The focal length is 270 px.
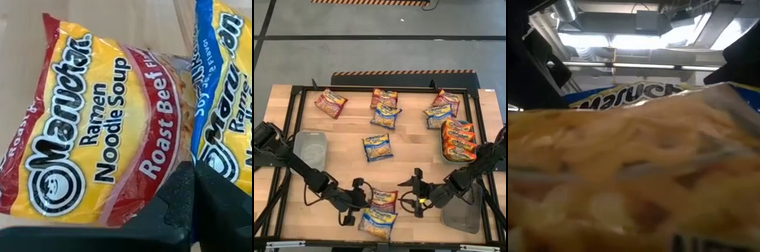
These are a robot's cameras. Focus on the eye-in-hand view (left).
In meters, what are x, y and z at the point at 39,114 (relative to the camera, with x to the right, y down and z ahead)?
(-0.038, -0.005, 0.127)

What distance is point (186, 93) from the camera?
142 millimetres

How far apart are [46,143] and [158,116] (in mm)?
51

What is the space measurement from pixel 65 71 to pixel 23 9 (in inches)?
5.36

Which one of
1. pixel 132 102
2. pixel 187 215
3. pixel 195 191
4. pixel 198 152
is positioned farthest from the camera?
pixel 132 102

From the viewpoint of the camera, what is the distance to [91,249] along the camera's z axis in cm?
3.7

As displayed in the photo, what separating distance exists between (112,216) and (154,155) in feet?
0.103

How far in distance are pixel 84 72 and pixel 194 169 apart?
0.077 meters

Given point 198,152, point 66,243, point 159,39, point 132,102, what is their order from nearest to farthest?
1. point 66,243
2. point 198,152
3. point 132,102
4. point 159,39

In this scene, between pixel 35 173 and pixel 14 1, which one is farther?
pixel 14 1

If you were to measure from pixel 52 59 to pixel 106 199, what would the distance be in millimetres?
75

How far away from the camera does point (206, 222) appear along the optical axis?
78 millimetres

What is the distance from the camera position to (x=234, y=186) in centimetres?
7.8

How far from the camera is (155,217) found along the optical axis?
0.062 meters

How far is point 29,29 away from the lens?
0.754ft

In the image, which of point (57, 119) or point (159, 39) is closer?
point (57, 119)

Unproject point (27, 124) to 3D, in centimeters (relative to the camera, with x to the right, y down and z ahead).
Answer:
(-4.2, -0.1, 12.6)

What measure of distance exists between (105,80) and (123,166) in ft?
0.152

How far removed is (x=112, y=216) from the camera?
0.114 m

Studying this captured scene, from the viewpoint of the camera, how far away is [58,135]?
123mm

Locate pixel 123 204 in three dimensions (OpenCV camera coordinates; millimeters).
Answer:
(-1, 33, 115)

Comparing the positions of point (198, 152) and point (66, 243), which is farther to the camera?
point (198, 152)

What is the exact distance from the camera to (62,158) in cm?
11.9
